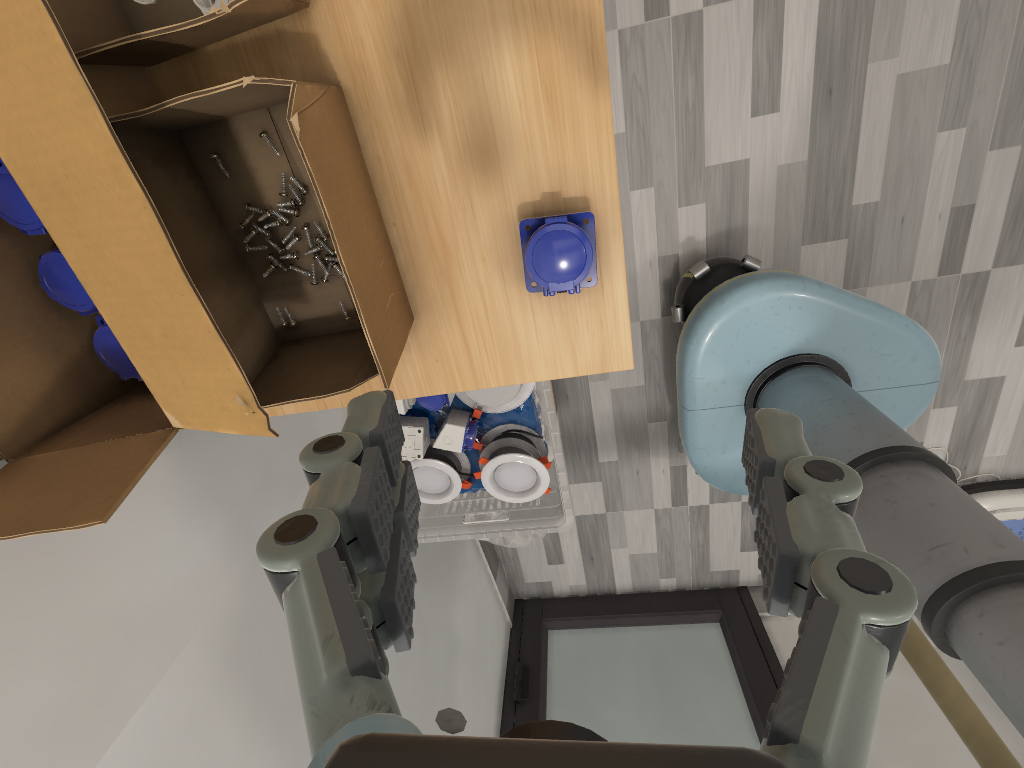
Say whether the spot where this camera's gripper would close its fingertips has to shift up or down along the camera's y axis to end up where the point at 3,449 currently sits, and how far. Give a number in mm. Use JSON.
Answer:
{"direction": "down", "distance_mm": 31}

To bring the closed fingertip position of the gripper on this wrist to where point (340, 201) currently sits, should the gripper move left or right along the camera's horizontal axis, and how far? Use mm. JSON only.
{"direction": "left", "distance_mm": 134}

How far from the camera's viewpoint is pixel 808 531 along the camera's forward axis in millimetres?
92

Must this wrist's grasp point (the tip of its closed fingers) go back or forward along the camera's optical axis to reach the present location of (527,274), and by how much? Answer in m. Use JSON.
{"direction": "forward", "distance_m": 0.232}

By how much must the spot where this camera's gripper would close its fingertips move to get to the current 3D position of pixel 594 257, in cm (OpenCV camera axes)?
(4.7, -11.7, 22.2)

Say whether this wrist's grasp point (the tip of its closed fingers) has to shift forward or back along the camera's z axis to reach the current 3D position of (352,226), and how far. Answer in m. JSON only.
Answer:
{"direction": "forward", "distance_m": 0.190}

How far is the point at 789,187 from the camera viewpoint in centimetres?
101.0

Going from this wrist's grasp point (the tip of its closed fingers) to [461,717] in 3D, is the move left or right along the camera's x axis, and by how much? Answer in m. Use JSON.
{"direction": "left", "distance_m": 0.021}

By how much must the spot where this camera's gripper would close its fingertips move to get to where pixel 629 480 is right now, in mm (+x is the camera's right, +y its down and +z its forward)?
(328, 263, 1241)

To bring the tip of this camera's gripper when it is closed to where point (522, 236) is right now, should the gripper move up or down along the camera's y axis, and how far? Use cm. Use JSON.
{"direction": "up", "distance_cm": 13.3}

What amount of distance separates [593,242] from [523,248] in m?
0.05

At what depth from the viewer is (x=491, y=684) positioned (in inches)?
51.08

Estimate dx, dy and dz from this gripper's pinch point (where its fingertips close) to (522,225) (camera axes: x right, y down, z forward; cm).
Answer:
(-0.9, -14.0, 21.6)

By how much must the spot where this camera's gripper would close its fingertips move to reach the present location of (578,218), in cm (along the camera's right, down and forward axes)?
(3.3, -14.3, 21.0)

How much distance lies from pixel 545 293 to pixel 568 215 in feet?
0.20

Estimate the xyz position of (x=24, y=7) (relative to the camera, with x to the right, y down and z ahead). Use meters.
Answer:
(-0.225, -0.174, 0.218)

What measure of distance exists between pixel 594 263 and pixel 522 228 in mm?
62

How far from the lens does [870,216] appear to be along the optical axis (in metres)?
1.02

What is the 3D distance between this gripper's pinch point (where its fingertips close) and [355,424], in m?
0.06

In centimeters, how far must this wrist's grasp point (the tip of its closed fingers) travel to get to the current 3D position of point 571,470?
127.5
